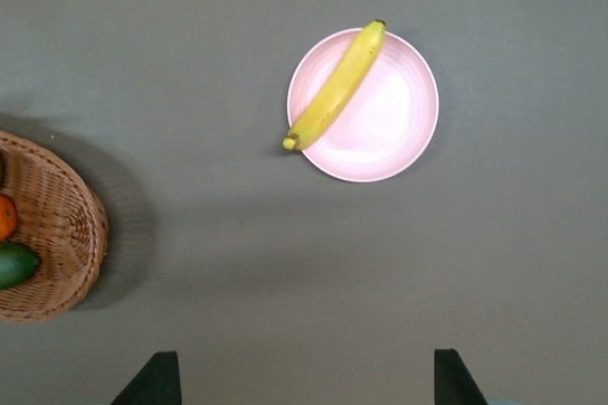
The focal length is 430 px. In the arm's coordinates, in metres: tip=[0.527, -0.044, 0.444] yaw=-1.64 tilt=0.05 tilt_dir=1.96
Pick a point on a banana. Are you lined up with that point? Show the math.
Banana: pixel (335, 87)
Where the gripper would land: (340, 198)
Offset right in the picture ≈ -0.002 m
Offset up in the picture ≈ 0.144 m
Picture right, in the arm's axes = (cos(yaw), sin(yaw)) = (cos(-1.64), sin(-1.64)) = (-0.069, -0.998)
Picture up, in the arm's axes = (-sin(yaw), cos(yaw)) = (0.998, -0.069)
Move = offset right × picture right + offset up × picture up = -0.002 × (-0.069, -0.998) + 0.144 × (0.998, -0.069) = (0.144, -0.008) m
Target = tip + move = (0.527, -0.044) + (0.144, -0.008) = (0.671, -0.052) m
Distance to move = √(0.144² + (-0.008)²) = 0.144 m
Lined up (within 0.02 m)? 0.144 ≥ 0.02, so no
